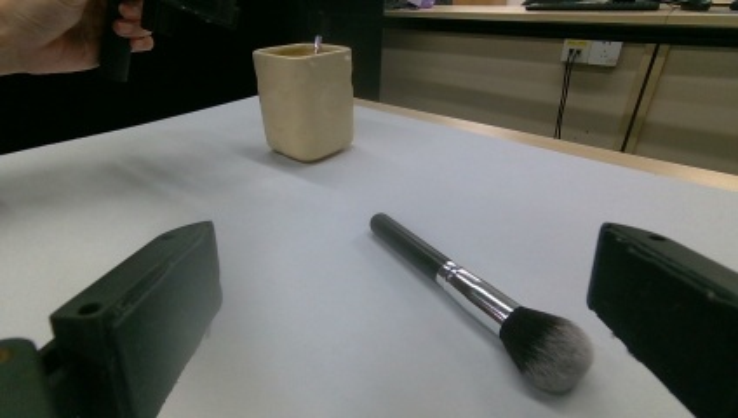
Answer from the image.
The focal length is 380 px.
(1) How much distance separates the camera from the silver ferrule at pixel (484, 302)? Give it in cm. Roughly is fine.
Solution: In this image, the depth of the silver ferrule at pixel (484, 302) is roughly 20 cm.
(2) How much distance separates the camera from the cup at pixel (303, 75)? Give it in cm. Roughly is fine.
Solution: In this image, the depth of the cup at pixel (303, 75) is roughly 36 cm.
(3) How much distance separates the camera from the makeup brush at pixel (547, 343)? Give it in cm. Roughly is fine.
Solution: In this image, the depth of the makeup brush at pixel (547, 343) is roughly 17 cm.
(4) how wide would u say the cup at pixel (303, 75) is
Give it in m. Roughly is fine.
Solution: The cup at pixel (303, 75) has a width of 0.10 m.
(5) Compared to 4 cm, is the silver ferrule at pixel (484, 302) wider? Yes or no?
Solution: no
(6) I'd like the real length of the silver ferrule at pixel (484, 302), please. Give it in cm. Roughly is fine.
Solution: Judging from the image, the silver ferrule at pixel (484, 302) is about 5 cm long.
